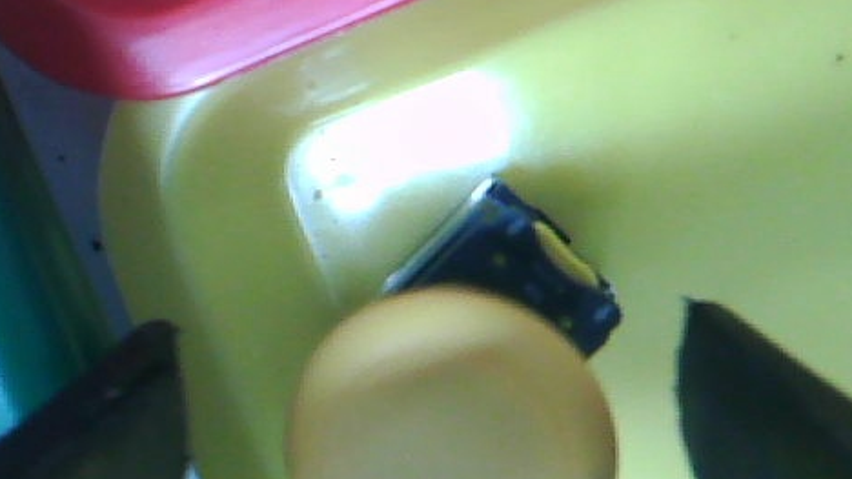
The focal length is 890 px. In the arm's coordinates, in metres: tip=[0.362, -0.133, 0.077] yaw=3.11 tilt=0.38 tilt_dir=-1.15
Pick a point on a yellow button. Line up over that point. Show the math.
Yellow button: pixel (457, 432)
Going straight down, the gripper lands at: (438, 380)
Gap right in the image ~ 0.005 m
Gap up in the image ~ -0.001 m
Image right, in the arm's axes = (cos(yaw), sin(yaw)) = (cos(3.11), sin(3.11)) = (-1.000, 0.032)
Image up, in the arm's axes = (-sin(yaw), cos(yaw)) = (-0.032, -1.000)
Move = gap right * image right + gap up * image up = 0.005 * (-1.000, 0.032) + (-0.001) * (-0.032, -1.000) = (-0.005, 0.001) m
Goal = tip + move = (0.362, -0.133) + (-0.005, 0.001) = (0.357, -0.132) m
Distance to move = sqrt((-0.005)**2 + 0.001**2) = 0.005 m
Lined up to begin with (within 0.02 m)? 0.005 < 0.02, so yes
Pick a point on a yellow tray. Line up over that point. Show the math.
Yellow tray: pixel (791, 86)
Going straight down, the gripper lands at: (438, 380)
Gap right in the image ~ 0.057 m
Gap up in the image ~ 0.039 m
Image right, in the arm's axes = (cos(yaw), sin(yaw)) = (cos(3.11), sin(3.11)) = (-1.000, 0.032)
Image up, in the arm's axes = (-sin(yaw), cos(yaw)) = (-0.032, -1.000)
Move = gap right * image right + gap up * image up = 0.057 * (-1.000, 0.032) + 0.039 * (-0.032, -1.000) = (-0.058, -0.037) m
Goal = tip + move = (0.362, -0.133) + (-0.058, -0.037) = (0.304, -0.170) m
Distance to move = sqrt((-0.058)**2 + (-0.037)**2) = 0.069 m
Lined up to begin with (within 0.02 m)? 0.069 >= 0.02, so no
